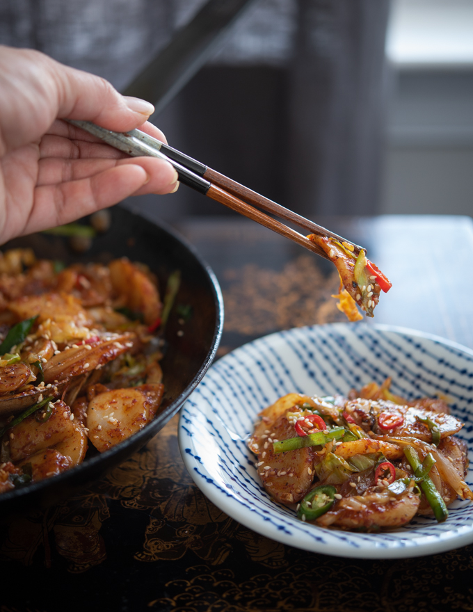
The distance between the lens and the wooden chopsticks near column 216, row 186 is 49.8cm.
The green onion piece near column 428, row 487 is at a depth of 46.0cm.
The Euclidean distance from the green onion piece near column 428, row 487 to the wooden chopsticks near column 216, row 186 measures 21.5cm.
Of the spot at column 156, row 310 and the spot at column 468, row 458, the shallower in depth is the spot at column 468, row 458.
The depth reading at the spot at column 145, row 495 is 49.7cm.
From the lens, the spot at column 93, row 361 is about 51.6cm away.
